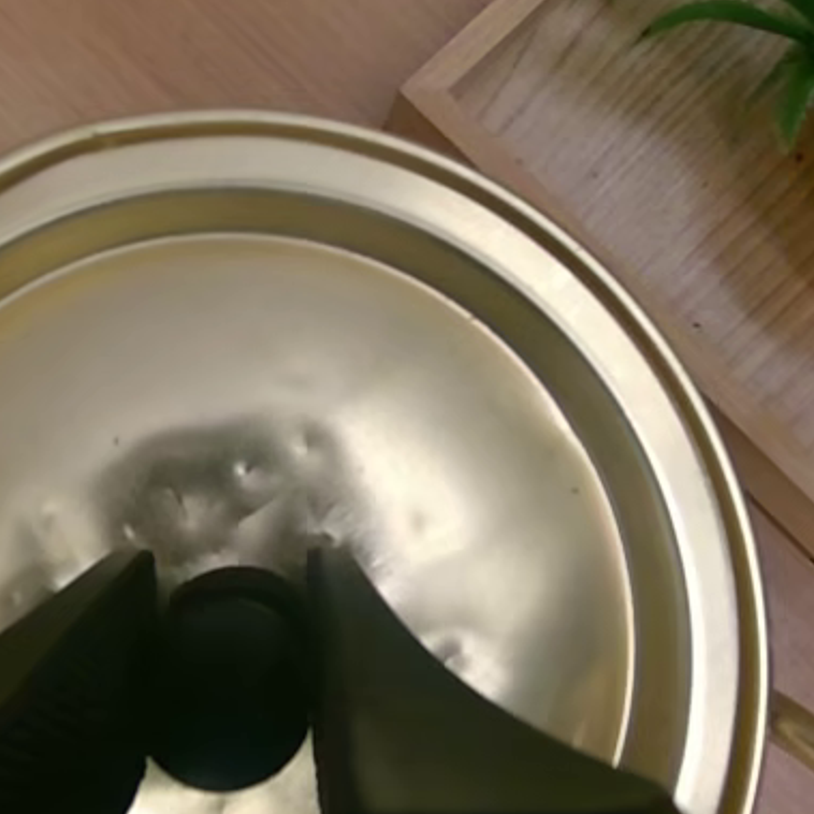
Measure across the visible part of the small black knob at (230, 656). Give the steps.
True size ≈ 3.1 cm
Endpoints: (230, 568), (230, 791)
Apparent size = 791 − 568 = 223 px
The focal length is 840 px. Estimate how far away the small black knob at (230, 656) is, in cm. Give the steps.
Depth = focal length × true size ÷ apparent size = 840 × 3.1 ÷ 223 = 11.7 cm
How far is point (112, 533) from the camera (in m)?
0.14
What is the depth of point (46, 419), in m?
0.14
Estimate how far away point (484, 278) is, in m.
0.14
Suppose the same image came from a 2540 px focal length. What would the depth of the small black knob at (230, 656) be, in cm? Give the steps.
Depth = focal length × true size ÷ apparent size = 2540 × 3.1 ÷ 223 = 35.3 cm
